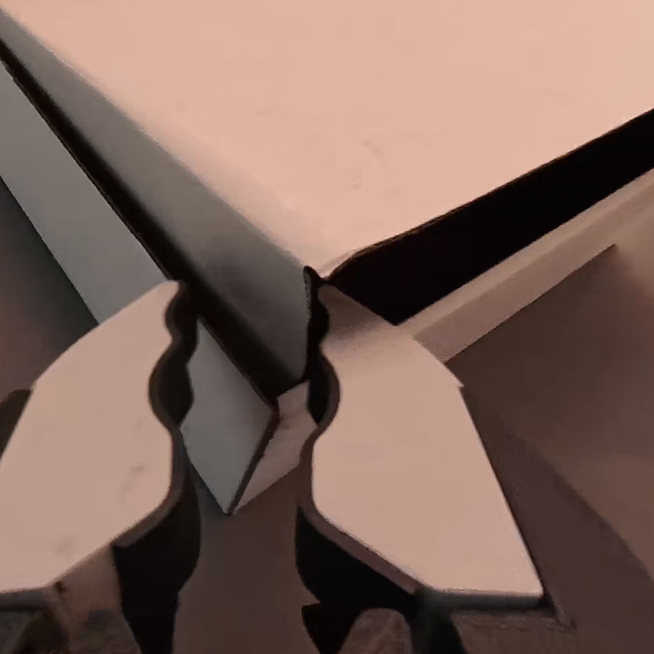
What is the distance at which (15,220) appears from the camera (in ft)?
0.86

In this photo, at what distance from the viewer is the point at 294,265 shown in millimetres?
103

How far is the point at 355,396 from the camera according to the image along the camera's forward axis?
0.10 metres

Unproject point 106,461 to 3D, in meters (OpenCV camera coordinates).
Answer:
(-0.033, 0.020, 0.077)

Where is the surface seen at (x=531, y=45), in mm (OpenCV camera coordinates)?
(61, -87, 179)

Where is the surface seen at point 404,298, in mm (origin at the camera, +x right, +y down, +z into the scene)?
(29, -12, 227)

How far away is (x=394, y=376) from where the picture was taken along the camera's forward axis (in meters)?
0.10

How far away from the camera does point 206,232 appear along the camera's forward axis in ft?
0.41

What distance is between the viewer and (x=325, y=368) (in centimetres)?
10.2

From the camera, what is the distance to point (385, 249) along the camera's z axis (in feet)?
0.67

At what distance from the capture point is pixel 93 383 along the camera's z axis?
92 mm

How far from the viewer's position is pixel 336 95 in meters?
0.14
